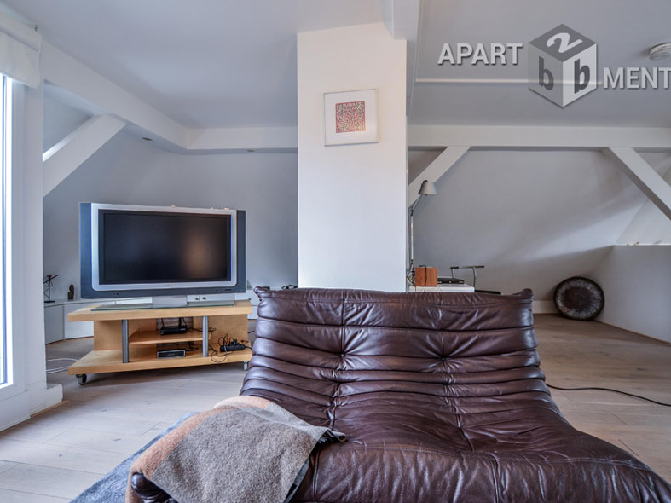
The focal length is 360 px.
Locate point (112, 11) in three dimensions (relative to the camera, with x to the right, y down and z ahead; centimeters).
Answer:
(-127, -137, 205)

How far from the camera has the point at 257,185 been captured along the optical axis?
441cm

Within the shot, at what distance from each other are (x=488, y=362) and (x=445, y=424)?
0.36 metres

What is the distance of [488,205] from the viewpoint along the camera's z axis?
14.9 ft

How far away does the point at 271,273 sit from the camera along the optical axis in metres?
4.90

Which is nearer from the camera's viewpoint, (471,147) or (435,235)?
(471,147)

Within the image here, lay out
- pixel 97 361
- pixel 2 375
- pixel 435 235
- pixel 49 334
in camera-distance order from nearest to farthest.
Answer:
1. pixel 2 375
2. pixel 97 361
3. pixel 49 334
4. pixel 435 235

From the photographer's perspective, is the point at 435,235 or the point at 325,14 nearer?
the point at 325,14

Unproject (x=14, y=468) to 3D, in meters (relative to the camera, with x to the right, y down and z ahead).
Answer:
(-1.46, 0.99, 1.63)

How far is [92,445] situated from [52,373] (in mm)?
1421

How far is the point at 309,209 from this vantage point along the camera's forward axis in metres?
2.28

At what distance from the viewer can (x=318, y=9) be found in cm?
203

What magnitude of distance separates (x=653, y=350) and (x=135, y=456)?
4665 mm

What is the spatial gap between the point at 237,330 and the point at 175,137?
2.16 meters

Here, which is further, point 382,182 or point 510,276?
point 510,276

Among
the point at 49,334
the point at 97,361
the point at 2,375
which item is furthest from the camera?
the point at 49,334

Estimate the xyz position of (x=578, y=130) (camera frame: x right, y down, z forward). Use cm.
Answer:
(255, -127, 377)

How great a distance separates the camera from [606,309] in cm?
511

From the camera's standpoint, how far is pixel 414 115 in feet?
11.6

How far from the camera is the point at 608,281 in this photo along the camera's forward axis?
5.07 m

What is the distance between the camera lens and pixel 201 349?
3.09 metres

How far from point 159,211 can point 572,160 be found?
432 cm

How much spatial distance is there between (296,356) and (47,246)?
145 inches
